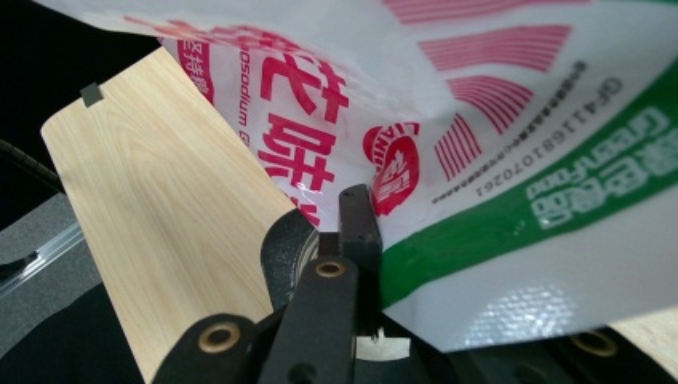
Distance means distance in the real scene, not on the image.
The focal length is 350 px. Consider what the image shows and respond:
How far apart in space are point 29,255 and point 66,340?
3.771 ft

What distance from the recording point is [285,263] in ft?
0.395

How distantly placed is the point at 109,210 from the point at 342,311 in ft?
0.955

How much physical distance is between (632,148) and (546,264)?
0.061 feet

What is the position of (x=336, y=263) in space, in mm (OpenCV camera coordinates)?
(0, 16, 77)

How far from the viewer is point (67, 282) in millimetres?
1088

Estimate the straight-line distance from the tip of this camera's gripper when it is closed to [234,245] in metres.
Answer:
0.147

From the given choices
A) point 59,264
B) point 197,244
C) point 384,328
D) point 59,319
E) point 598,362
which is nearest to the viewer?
point 598,362

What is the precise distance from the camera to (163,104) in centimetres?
35.8

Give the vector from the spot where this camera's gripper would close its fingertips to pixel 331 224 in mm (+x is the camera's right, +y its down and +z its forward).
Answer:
(-11, 4, 1)

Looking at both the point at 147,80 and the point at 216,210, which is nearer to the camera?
the point at 216,210

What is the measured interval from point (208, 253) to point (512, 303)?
21.6cm

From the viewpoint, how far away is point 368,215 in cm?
9.0

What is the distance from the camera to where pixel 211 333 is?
0.063 m

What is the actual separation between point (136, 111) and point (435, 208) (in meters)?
0.383

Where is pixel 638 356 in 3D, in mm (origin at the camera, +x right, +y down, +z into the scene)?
(49, 27, 56)

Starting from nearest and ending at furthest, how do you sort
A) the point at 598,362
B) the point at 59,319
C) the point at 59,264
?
the point at 598,362
the point at 59,319
the point at 59,264

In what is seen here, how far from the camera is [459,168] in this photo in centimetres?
6.8

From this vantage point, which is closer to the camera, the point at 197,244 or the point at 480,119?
the point at 480,119

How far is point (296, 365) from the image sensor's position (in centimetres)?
5.3

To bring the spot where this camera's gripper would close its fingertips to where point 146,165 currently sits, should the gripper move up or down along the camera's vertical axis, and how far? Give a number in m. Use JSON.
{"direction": "up", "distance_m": 0.030}

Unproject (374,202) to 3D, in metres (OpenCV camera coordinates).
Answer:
(0.010, 0.003, 0.093)

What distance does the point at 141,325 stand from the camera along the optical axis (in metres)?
0.216

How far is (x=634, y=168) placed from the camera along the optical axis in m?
0.042

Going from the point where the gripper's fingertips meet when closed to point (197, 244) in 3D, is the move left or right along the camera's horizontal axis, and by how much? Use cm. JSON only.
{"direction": "left", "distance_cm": 10.7}

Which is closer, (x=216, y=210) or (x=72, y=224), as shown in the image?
(x=216, y=210)

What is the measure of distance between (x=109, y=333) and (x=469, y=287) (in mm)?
407
